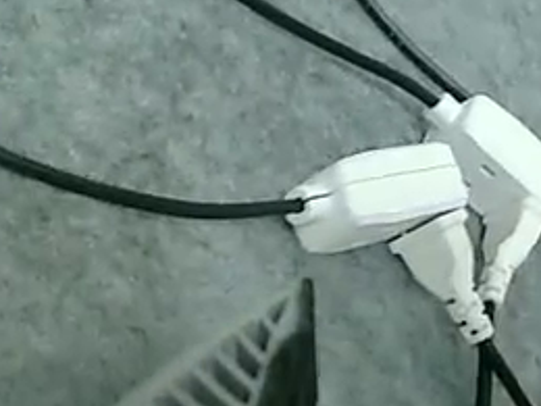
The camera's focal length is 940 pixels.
depth of the spot at (105, 117)
No need to be exact. ~0.25m
How far away does the spot at (7, 373) sit from the point where this was shot? No need to be exact. ~0.20m
Would you say the spot at (107, 140) is behind the spot at (456, 323), depth-wise, from the camera's view? Answer yes or no. No
Work out whether the spot at (57, 161) or the spot at (273, 392) is the more distant one. The spot at (57, 161)
Where along the depth axis is the spot at (308, 13), counting from the camera? No need to be exact. ~0.32m
Let me check the distance from the spot at (456, 323) to the spot at (7, 373). No need to be exact. ~0.14m
